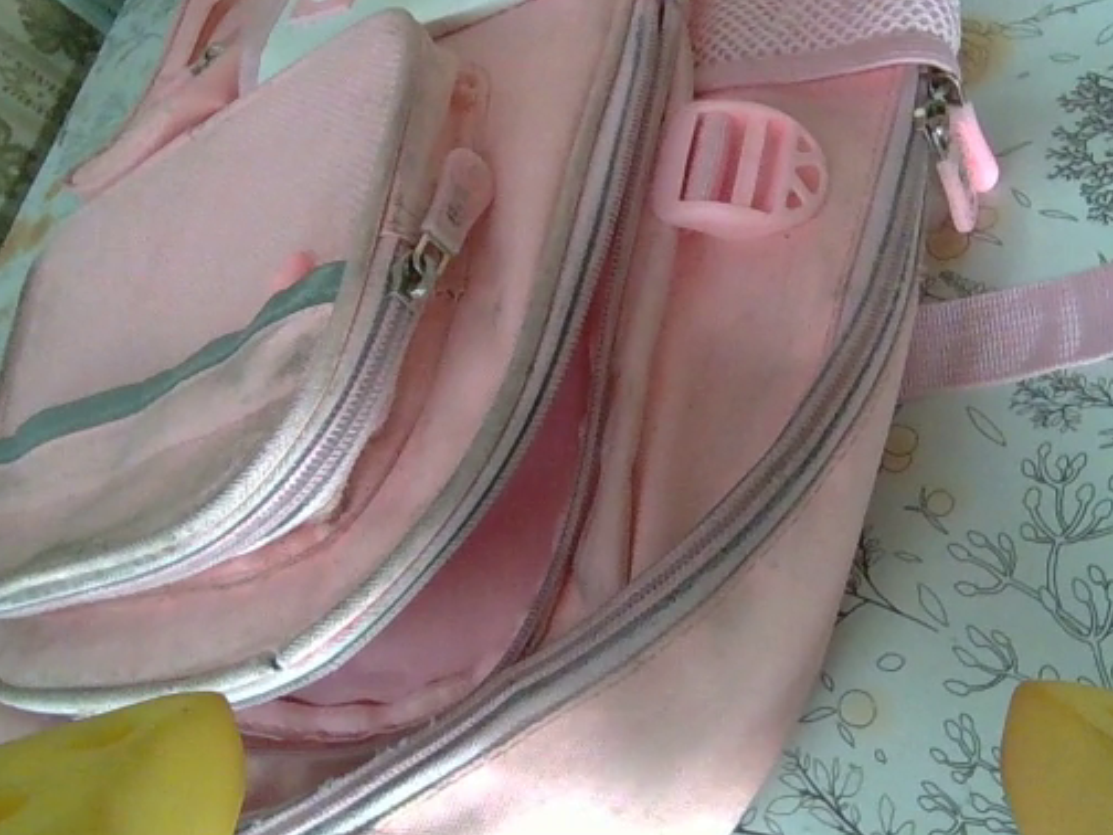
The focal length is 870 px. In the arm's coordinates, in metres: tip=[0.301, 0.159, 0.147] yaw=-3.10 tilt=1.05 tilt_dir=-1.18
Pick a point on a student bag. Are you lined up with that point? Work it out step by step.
Student bag: at (453, 471)
Going straight down, the gripper lands at: (918, 806)
Gap right in the picture ~ -0.057 m
Gap up in the picture ~ 0.057 m
Picture right, in the arm's axes = (cos(yaw), sin(yaw)) = (cos(-3.10), sin(-3.10)) = (-0.999, -0.042)
Picture up, in the arm's axes = (-sin(yaw), cos(yaw)) = (0.042, -0.999)
Move = gap right * picture right + gap up * picture up = -0.057 * (-0.999, -0.042) + 0.057 * (0.042, -0.999) = (0.059, -0.055) m
Target = tip + move = (0.301, 0.159) + (0.059, -0.055) = (0.360, 0.104) m
Length of the move = sqrt(0.059**2 + (-0.055)**2) = 0.081 m
Lined up (within 0.02 m)? 0.081 >= 0.02, so no
